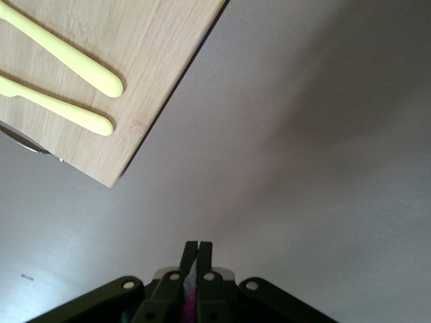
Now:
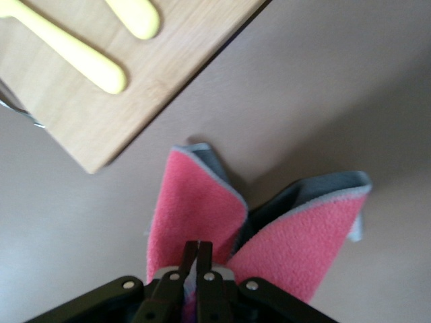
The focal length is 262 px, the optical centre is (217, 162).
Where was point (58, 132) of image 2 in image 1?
[78, 164]
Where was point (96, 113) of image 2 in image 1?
[99, 148]
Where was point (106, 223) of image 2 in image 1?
[132, 215]
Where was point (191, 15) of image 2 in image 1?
[144, 74]
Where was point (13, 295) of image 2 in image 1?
[84, 270]
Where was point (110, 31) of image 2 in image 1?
[90, 93]
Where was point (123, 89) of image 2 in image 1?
[113, 131]
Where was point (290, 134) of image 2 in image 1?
[244, 138]
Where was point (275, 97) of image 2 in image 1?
[225, 115]
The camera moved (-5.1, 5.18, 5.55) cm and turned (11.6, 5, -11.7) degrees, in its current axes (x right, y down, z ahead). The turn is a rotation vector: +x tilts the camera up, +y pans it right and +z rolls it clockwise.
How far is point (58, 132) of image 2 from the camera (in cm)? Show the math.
Same point in image 1: (78, 164)
Lens distortion: small
With the camera's turn undone = (78, 164) rotated by (-11.6, -5, 11.7) degrees = (43, 186)
Parallax in y = 186 - 132 = 54 px
Pixels from centre = 186 - 162 = 24 px
Depth = (focal length * move down - pixels from centre * move ahead) / parallax = (262 * 5.18 - 24 * 5.55) / 54 = (1357.16 - 133.2) / 54 = 1223.96 / 54 = 22.7 cm
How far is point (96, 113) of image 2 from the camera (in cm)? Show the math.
Same point in image 1: (99, 148)
Lens distortion: small
With the camera's turn undone = (99, 148) rotated by (-11.6, -5, 11.7) degrees = (70, 174)
Parallax in y = 174 - 113 = 61 px
Pixels from centre = 174 - 162 = 12 px
Depth = (focal length * move down - pixels from centre * move ahead) / parallax = (262 * 5.18 - 12 * 5.55) / 61 = (1357.16 - 66.6) / 61 = 1290.56 / 61 = 21.2 cm
